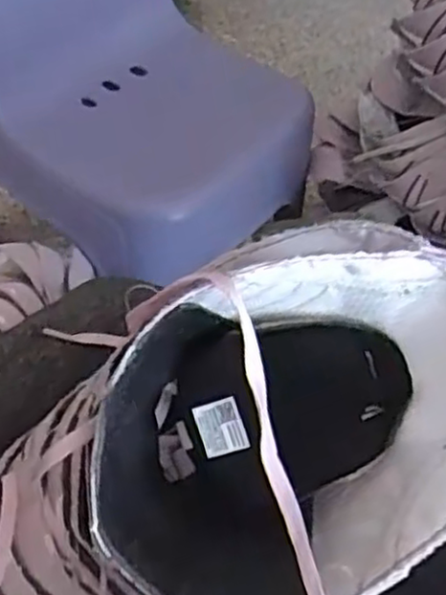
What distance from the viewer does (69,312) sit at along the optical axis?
50.5 cm

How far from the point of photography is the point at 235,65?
86.3 cm

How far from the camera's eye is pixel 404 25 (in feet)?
2.345

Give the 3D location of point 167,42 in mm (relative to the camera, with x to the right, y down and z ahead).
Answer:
(-77, -356, 945)

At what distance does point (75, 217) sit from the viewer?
809 mm

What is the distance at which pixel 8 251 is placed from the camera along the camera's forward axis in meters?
0.760

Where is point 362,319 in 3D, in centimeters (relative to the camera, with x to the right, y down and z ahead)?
(6.4, 0.9, 33.2)

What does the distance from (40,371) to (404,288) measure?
26.2cm

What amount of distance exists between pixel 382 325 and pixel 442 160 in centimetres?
45.8

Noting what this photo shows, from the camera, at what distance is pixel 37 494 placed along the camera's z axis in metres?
0.394

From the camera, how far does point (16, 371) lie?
470mm

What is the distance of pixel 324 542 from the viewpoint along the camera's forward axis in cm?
35.5

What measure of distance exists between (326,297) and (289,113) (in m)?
0.526

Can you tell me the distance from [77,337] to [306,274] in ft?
0.708

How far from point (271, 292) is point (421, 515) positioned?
0.376 feet

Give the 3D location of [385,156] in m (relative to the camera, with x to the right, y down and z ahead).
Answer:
(0.179, -0.157, 0.774)

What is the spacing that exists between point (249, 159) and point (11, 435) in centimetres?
45.3

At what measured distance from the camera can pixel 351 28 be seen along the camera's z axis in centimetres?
142.0
